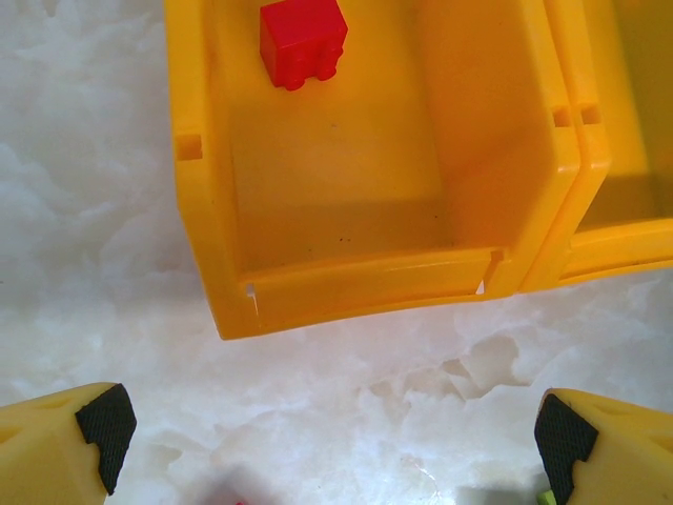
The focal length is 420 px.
Which sits further from the lens, the surface at (83, 419) or the surface at (406, 210)?
the surface at (406, 210)

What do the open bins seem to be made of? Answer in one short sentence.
They seem to be made of hard, molded plastic.

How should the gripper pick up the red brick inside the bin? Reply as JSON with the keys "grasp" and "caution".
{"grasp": "Come down from above and close the fingers on two opposite sides of the brick", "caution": "Keep the fingers clear of the bin walls"}

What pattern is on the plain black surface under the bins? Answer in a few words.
It's not black; it's whitish and marbled.

dist the surface at (125, 375) to the surface at (18, 105) in mm? No need to be exact.
126 mm

Does the surface at (125, 375) sit beyond the 71 mm mark from the camera? Return a boolean.
true

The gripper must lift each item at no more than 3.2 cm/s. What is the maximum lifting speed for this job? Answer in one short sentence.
The maximum lifting speed is 3.2 cm/s.

In this picture, how far from the camera is the red brick at (303, 41) in mm? No need to be exact.
167 mm

